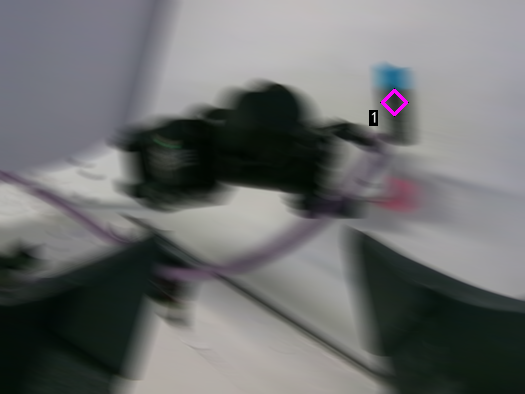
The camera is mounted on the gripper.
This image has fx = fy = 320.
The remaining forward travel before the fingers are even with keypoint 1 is eleven inches.
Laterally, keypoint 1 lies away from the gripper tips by seven inches to the right.
